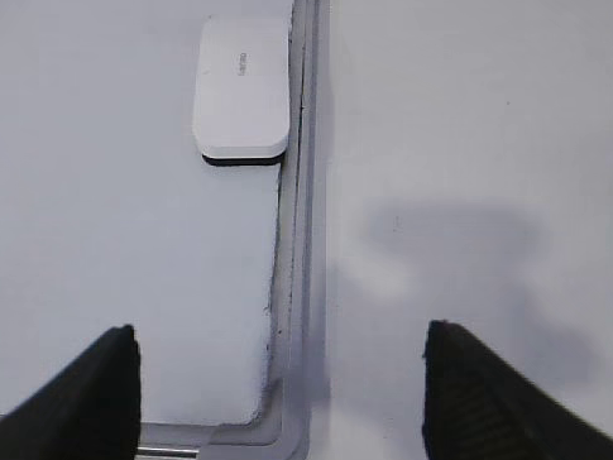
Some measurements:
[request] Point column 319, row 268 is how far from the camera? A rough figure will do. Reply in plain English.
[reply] Looking through the camera, point column 319, row 268 is about 379 millimeters away.
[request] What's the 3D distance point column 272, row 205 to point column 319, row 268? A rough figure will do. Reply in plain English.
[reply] The direct distance between point column 272, row 205 and point column 319, row 268 works out to 51 millimeters.
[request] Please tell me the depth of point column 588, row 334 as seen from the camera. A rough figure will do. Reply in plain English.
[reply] Point column 588, row 334 sits 359 millimeters from the camera.
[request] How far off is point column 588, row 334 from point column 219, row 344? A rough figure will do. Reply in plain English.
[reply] The actual distance between point column 219, row 344 and point column 588, row 334 is close to 208 millimeters.
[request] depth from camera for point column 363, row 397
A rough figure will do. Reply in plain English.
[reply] From the viewpoint of this photo, point column 363, row 397 is 334 millimeters away.
